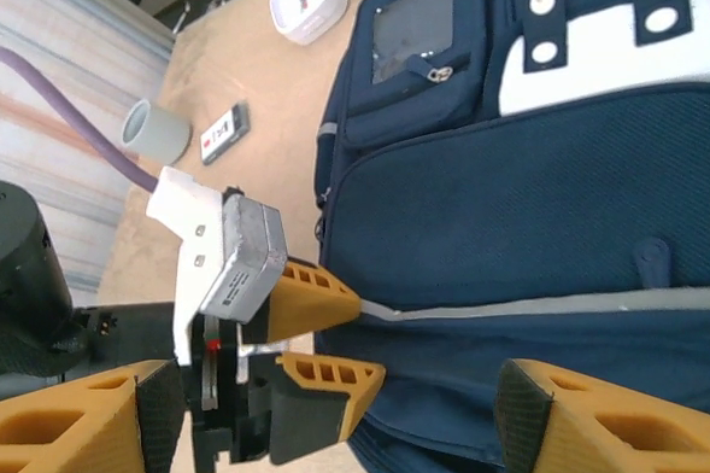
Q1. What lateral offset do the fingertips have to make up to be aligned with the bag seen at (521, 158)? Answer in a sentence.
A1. Relative to the jaws, the side-to-side position of the bag is 0.102 m to the right.

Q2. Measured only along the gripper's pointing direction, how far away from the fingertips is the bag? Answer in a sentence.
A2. Projected onto the approach axis, the distance from the fingertips to the bag comes to 0.184 m.

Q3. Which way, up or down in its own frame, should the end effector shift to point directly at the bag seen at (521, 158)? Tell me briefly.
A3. Go down.

